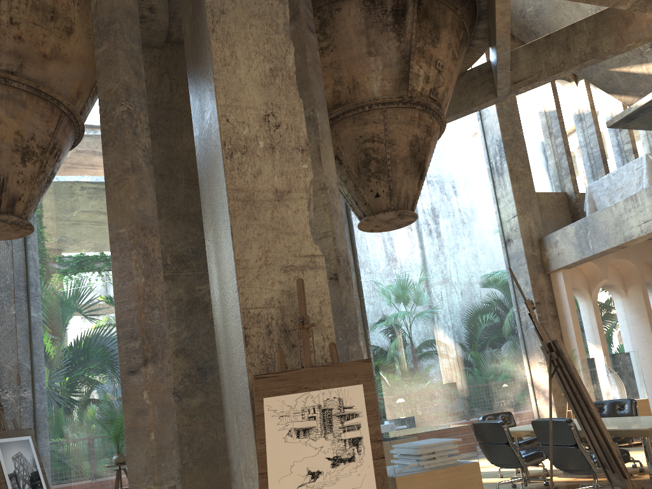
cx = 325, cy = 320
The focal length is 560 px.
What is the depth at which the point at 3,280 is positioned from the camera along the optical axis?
824 centimetres

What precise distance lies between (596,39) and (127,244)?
286 inches

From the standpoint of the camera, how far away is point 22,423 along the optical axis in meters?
7.88

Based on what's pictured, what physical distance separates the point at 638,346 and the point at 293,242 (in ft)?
34.0

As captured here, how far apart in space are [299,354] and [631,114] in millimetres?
10757

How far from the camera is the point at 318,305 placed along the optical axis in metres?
3.77

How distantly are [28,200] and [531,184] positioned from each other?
9289 millimetres

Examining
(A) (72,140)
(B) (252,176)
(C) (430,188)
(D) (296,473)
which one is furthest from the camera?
(C) (430,188)

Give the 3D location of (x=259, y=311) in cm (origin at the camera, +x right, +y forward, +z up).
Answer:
(-43, 362, 6)

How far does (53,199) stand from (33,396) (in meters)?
37.5

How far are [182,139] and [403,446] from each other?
23.2m

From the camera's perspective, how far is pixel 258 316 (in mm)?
3614

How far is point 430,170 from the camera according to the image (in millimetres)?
52399

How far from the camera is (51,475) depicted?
33814 millimetres

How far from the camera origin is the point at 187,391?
7.12 m

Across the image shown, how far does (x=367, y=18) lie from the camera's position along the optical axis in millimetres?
6600

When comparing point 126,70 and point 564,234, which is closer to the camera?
point 126,70

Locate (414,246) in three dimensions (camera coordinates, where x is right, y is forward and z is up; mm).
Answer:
(8225, 52187, 6909)

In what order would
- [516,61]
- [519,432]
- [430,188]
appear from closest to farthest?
[519,432] < [516,61] < [430,188]

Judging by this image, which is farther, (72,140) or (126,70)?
(72,140)

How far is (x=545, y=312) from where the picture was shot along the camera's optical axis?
35.8ft

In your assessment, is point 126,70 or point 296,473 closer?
point 296,473

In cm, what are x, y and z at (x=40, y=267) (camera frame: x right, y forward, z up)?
(-1983, 3886, 364)
